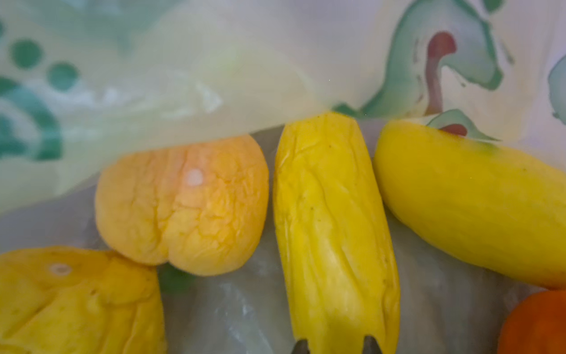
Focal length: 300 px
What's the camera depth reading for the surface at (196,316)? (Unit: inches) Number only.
5.8

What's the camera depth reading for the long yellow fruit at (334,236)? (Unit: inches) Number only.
4.4

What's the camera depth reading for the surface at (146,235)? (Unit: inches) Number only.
4.4

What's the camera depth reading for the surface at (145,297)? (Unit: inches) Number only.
4.2

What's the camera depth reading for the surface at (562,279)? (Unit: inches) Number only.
4.4

